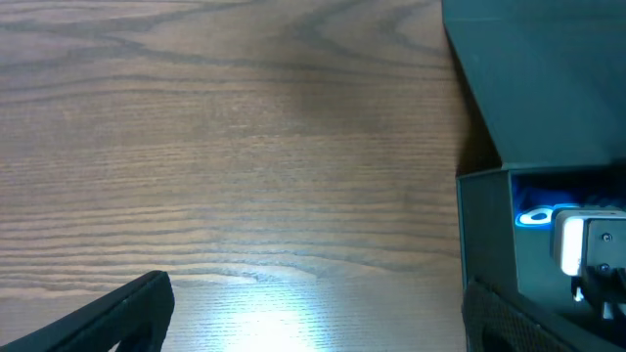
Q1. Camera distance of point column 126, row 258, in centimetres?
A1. about 31.1 centimetres

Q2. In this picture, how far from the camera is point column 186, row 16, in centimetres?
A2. about 33.1 centimetres

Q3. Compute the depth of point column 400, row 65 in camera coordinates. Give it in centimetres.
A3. about 33.3 centimetres

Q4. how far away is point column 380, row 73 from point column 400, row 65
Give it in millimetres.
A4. about 23 millimetres

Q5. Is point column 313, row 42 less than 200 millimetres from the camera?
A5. no

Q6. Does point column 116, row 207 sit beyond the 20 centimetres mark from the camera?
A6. yes

